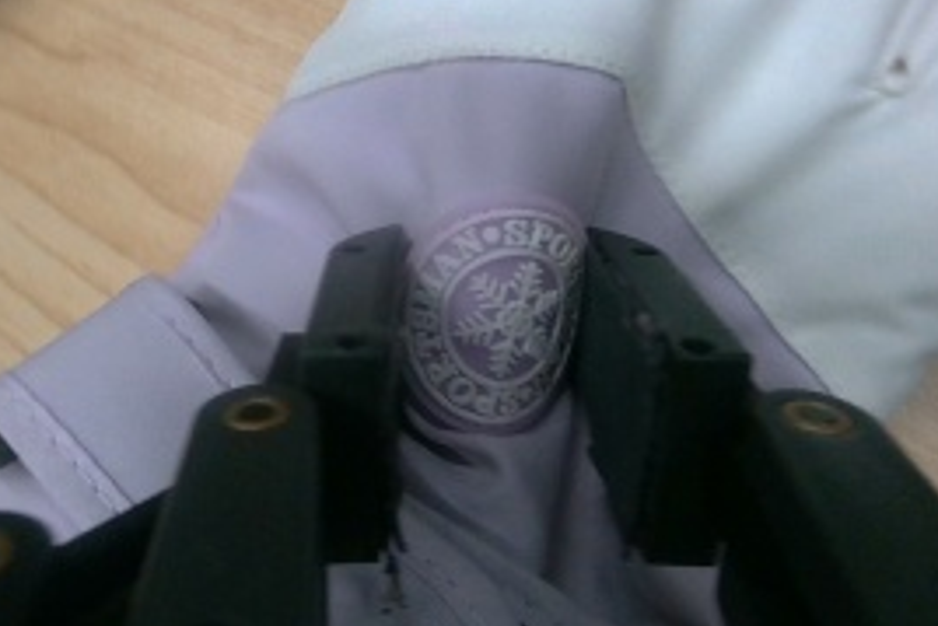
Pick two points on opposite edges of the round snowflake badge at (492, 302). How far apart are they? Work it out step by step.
Actual size: about 2.6 cm
Endpoints: (480, 423), (502, 211)
Size in the image = sqrt((502 - 480)^2 + (423 - 211)^2) = 213 px
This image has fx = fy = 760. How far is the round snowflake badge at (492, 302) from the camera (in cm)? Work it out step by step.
Depth = focal length * actual size / size in the image = 760 * 2.6 / 213 = 9.3 cm
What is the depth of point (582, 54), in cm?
9.4
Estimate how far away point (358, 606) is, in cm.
7.8
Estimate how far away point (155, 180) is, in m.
0.14
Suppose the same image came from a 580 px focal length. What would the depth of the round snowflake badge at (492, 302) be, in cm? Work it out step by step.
Depth = focal length * actual size / size in the image = 580 * 2.6 / 213 = 7.1 cm
